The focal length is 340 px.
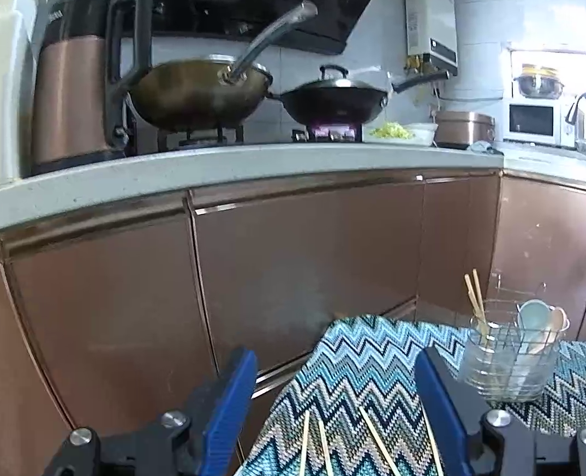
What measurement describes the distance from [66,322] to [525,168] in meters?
1.38

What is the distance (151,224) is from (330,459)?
0.36 m

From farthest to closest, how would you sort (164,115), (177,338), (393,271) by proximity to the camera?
(393,271)
(164,115)
(177,338)

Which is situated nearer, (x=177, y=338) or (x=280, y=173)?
(x=177, y=338)

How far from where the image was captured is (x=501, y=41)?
1362 millimetres

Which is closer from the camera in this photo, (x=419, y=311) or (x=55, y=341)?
(x=55, y=341)

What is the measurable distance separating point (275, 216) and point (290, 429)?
309 mm

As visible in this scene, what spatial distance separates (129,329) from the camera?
15.71 inches

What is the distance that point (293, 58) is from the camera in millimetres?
1111

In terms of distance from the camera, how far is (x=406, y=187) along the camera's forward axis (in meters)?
0.71

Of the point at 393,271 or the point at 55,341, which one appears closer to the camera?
the point at 55,341

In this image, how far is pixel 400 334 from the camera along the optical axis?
1.911 ft

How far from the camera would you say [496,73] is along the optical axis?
1.45m

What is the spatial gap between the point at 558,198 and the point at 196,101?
118.6cm

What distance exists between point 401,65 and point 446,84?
419 millimetres

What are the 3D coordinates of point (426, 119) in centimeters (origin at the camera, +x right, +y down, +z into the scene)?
(71.7, -67.2, 166.1)

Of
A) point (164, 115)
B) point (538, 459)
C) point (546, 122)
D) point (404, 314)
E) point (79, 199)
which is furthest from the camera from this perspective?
point (546, 122)

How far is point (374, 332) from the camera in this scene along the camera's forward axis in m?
0.60

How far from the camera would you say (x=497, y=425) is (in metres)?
0.07

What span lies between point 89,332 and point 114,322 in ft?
0.13

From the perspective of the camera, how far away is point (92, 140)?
373 mm

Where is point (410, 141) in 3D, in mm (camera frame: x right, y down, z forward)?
(440, -378, 1191)

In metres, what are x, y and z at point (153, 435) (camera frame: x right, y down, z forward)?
(-0.039, 0.050, 0.071)
